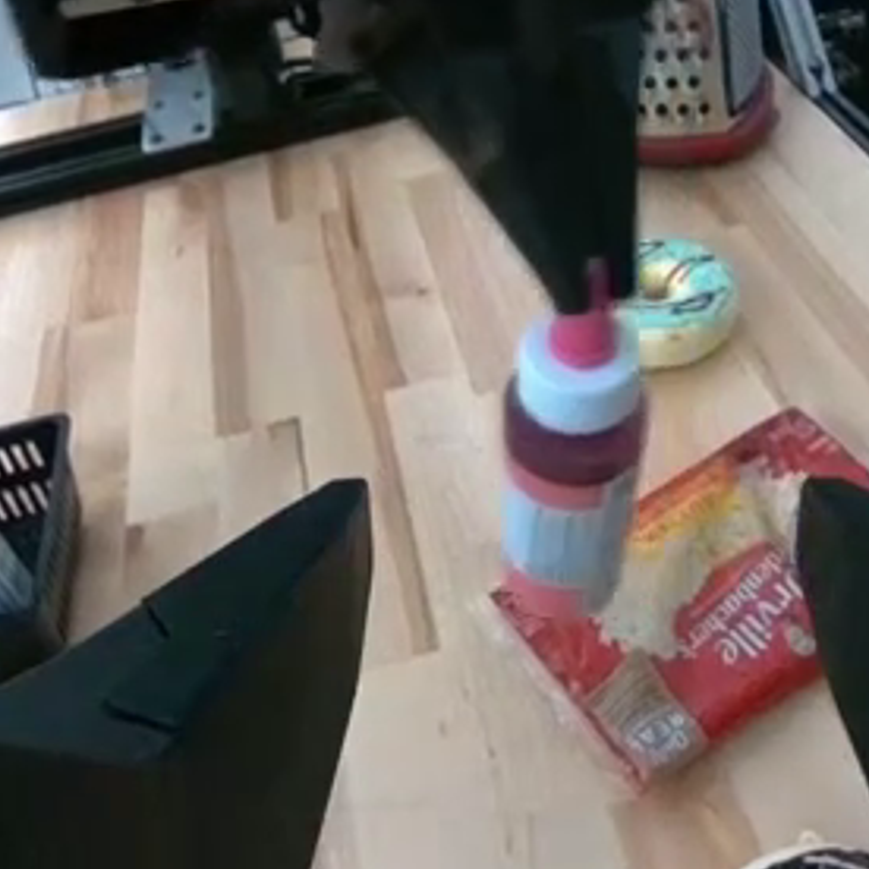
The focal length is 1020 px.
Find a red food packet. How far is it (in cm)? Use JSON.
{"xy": [681, 662], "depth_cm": 36.6}
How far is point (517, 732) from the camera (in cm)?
37.4
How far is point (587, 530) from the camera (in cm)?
24.6
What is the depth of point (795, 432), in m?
0.442
